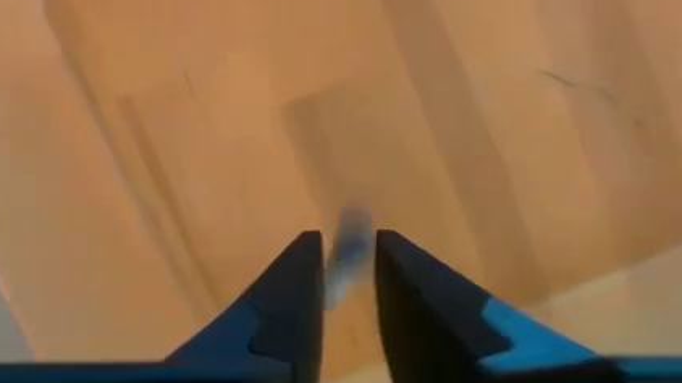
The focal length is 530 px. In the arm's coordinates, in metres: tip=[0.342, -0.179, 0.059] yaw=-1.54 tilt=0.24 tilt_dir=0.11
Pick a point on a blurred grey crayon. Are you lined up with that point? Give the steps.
Blurred grey crayon: pixel (346, 251)
Going straight down, the gripper lands at: (341, 194)
Offset right in the picture ≈ 0.002 m
Offset up in the picture ≈ -0.019 m
Picture right, in the arm's axes = (cos(yaw), sin(yaw)) = (cos(-1.54), sin(-1.54)) = (0.031, -1.000)
Picture up, in the arm's axes = (-sin(yaw), cos(yaw)) = (1.000, 0.031)
Move = offset right × picture right + offset up × picture up = 0.002 × (0.031, -1.000) + (-0.019) × (1.000, 0.031) = (-0.019, -0.003) m
Goal = tip + move = (0.342, -0.179) + (-0.019, -0.003) = (0.323, -0.182) m
Distance to move = √((-0.019)² + (-0.003)²) = 0.019 m
Lined up (within 0.02 m)? 0.019 < 0.02, so yes
